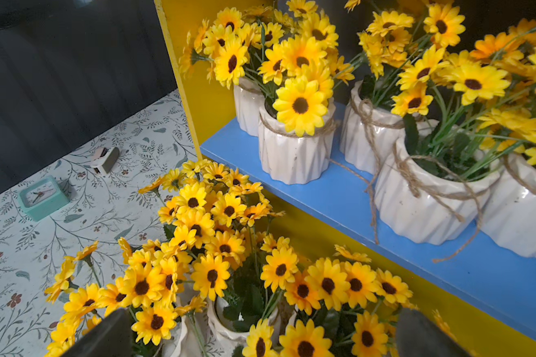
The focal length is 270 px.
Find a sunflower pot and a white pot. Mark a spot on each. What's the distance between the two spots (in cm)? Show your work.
Sunflower pot: at (295, 157), depth ≈ 30.5 cm
White pot: at (523, 219), depth ≈ 24.2 cm
Offset across the image ≈ 20.3 cm
Depth offset = 30.5 - 24.2 = 6.3 cm
Total distance = sqrt(offset across the image^2 + depth offset^2) = sqrt(20.3^2 + 6.3^2) = 21.3 cm
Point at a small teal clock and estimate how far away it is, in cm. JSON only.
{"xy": [42, 198], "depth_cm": 49.4}
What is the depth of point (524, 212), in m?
0.24
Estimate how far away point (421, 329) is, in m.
0.08
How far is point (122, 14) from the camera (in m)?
0.66
